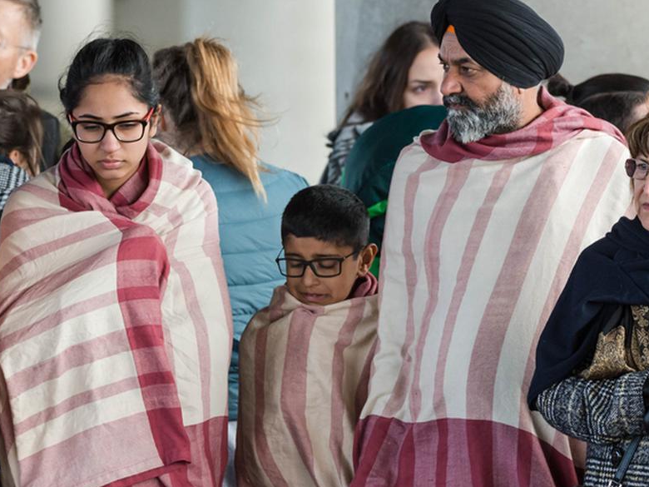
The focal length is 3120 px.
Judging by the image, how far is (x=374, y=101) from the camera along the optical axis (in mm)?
9741

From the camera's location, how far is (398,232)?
23.1 feet

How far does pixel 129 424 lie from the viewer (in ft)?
22.6

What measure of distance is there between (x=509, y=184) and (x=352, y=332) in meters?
0.80

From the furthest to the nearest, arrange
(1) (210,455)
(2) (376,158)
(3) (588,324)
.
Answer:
(2) (376,158) → (1) (210,455) → (3) (588,324)

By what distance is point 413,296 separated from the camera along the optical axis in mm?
6919

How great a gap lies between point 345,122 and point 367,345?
105 inches

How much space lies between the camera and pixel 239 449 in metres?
7.51

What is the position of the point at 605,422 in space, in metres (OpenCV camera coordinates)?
(0.52, 0.33, 5.81)

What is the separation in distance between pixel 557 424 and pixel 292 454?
1.34 meters

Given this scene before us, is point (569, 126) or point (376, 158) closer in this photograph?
point (569, 126)

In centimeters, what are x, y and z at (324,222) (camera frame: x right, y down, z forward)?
(0, -5, 746)

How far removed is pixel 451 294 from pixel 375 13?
4188 mm

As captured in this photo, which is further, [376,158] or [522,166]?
[376,158]

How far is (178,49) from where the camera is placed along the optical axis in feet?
27.5

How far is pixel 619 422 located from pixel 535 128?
3.76ft

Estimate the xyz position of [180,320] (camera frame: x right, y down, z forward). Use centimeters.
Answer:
(-33, 18, 713)

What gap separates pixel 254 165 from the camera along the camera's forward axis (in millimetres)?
8267

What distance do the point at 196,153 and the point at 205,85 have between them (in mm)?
183

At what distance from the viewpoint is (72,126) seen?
7260mm

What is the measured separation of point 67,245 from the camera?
23.3ft

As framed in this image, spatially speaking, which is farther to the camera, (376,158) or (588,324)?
(376,158)

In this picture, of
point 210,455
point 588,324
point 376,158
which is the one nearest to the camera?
point 588,324
